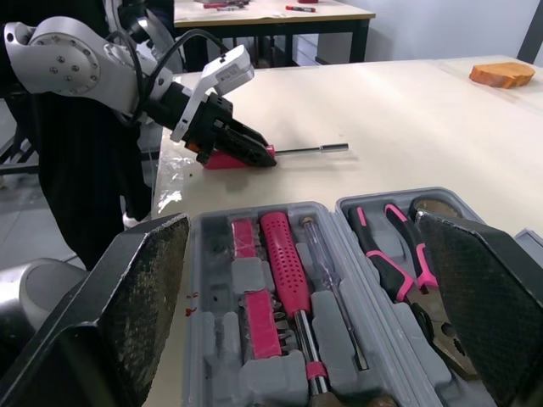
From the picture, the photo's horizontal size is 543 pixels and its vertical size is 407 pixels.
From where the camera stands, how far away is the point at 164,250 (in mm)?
81

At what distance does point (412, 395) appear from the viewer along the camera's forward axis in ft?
0.574

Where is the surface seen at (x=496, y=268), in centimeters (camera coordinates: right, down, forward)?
(4.5, 1.3, 6.6)

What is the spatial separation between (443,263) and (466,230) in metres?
0.015

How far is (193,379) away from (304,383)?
0.062 m

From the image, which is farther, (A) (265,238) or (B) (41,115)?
(B) (41,115)

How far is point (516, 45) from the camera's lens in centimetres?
79.8

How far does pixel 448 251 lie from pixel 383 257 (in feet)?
0.550

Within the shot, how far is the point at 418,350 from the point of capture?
0.195 meters

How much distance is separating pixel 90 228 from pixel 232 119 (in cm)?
71.0

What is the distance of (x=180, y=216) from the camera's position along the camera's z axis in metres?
0.098

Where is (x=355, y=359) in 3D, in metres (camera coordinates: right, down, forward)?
(0.048, 0.093, 0.194)

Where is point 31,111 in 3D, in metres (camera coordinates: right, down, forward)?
(-0.521, -0.197, 0.709)

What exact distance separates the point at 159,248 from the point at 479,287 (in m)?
0.072

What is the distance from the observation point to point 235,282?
9.28 inches

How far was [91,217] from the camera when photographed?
2.870ft

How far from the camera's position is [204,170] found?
1.253ft

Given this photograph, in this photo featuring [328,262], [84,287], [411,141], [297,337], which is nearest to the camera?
[84,287]

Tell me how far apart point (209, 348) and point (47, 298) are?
0.206 metres

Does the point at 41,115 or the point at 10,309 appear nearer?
the point at 10,309

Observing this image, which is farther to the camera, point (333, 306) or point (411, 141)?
point (411, 141)

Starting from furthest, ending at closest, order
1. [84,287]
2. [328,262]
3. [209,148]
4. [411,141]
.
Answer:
[411,141] > [209,148] > [328,262] > [84,287]

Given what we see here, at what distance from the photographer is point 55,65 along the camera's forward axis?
27.8cm
